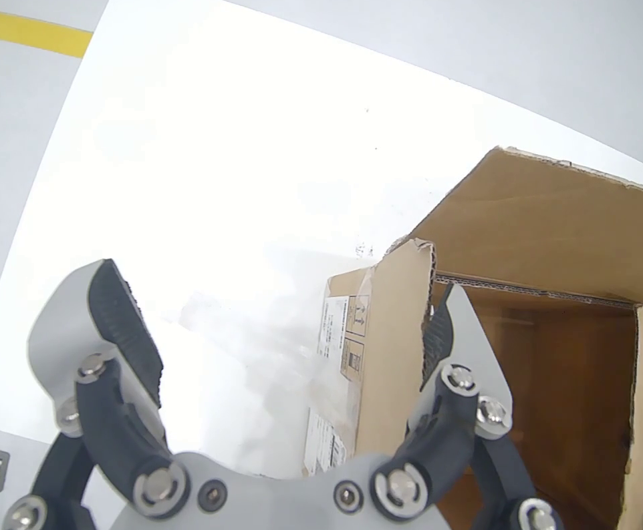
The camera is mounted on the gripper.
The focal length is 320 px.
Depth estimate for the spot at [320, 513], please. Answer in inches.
2.1 in

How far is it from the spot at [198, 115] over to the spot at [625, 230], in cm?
41.4 cm

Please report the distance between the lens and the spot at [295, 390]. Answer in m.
0.382 m

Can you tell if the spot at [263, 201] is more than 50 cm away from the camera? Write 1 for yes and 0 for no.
0

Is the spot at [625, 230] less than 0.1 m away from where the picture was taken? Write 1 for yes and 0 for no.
0

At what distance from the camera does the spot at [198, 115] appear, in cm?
38.4 cm

